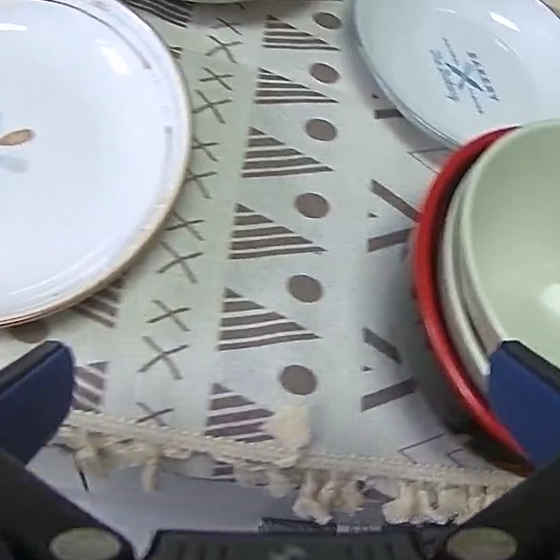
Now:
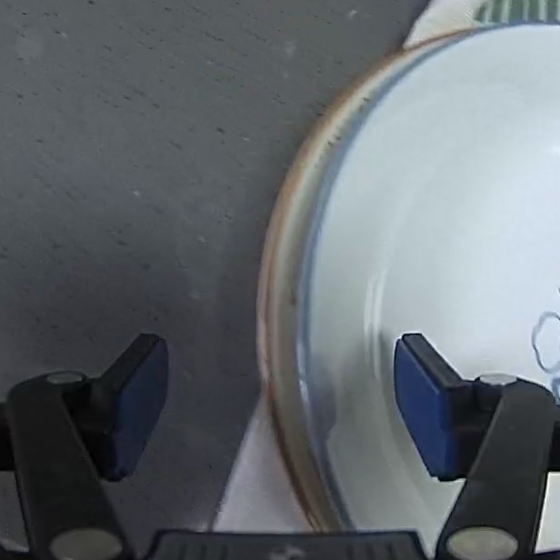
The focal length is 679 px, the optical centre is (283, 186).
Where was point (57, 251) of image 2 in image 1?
out of view
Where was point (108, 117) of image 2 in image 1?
out of view
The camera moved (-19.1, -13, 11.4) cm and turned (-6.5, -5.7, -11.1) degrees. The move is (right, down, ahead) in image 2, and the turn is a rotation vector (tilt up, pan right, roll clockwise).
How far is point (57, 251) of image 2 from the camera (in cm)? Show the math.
Same point in image 1: out of view, so can't triangulate
Estimated depth ≈ 18.7 cm
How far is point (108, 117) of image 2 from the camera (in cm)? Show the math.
Same point in image 1: out of view, so can't triangulate
Estimated depth ≈ 20.6 cm
